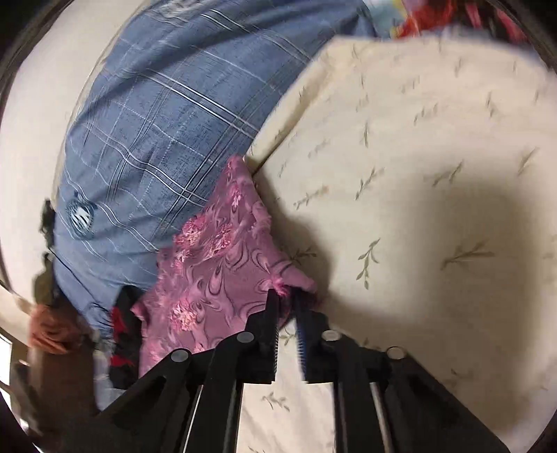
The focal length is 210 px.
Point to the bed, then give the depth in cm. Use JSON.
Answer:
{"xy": [418, 174], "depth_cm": 11.0}

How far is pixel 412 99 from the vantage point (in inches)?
5.03

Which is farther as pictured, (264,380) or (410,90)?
(410,90)

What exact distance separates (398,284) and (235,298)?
109mm

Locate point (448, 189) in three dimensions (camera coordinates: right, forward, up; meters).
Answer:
(0.094, 0.092, 0.027)

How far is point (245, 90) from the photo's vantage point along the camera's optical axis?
0.26 meters

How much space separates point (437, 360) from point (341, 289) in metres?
0.07

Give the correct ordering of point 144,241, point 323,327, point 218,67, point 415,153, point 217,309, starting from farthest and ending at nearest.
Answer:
1. point 144,241
2. point 218,67
3. point 217,309
4. point 415,153
5. point 323,327

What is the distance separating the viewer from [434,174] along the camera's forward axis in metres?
0.10

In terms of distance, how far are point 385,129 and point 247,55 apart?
0.24 meters

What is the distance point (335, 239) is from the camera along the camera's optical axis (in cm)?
14.1

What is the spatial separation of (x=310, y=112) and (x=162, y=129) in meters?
0.24

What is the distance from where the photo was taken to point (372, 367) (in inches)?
2.66

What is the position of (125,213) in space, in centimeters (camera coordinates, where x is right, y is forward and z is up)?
(-31.8, 34.7, 5.1)

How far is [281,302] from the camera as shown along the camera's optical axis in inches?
4.72

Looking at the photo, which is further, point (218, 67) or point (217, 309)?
point (218, 67)

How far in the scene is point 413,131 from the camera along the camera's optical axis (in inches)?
4.76

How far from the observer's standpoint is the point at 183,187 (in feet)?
1.08
